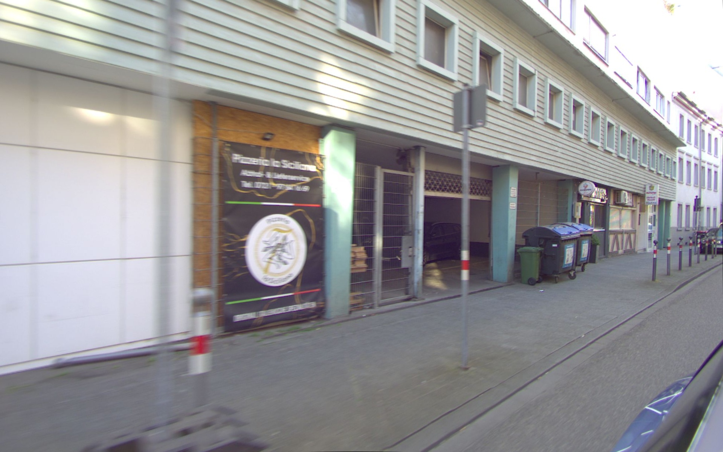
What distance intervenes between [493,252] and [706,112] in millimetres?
30357

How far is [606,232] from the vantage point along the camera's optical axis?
1554cm

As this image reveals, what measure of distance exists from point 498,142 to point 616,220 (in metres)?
11.7

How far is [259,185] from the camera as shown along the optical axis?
5.15 metres

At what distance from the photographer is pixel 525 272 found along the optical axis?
31.9 feet

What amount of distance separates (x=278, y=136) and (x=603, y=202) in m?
15.1

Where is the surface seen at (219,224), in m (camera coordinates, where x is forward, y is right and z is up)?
(5.01, -1.83, -0.04)

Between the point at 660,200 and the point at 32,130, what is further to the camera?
the point at 660,200

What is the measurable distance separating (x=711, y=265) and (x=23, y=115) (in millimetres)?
18838

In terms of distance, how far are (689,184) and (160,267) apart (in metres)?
34.0

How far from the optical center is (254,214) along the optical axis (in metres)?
5.14

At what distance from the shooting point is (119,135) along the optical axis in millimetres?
4343

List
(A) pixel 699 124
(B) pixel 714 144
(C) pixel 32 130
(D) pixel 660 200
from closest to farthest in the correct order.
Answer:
(C) pixel 32 130
(D) pixel 660 200
(A) pixel 699 124
(B) pixel 714 144

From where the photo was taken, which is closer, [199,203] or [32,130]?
[32,130]

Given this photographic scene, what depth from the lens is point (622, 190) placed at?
53.9ft

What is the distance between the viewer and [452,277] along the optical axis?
1050 centimetres

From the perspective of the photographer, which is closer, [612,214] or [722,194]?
[612,214]

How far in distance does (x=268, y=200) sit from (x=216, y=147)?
0.94 meters

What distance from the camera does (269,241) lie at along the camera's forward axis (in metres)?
5.30

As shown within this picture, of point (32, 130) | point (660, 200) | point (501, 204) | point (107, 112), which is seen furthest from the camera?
point (660, 200)

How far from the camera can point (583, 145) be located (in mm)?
12560

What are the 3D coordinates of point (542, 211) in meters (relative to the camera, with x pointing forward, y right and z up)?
(13.83, 6.87, 0.37)

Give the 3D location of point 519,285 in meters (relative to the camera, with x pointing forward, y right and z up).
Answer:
(9.21, 4.01, -1.51)
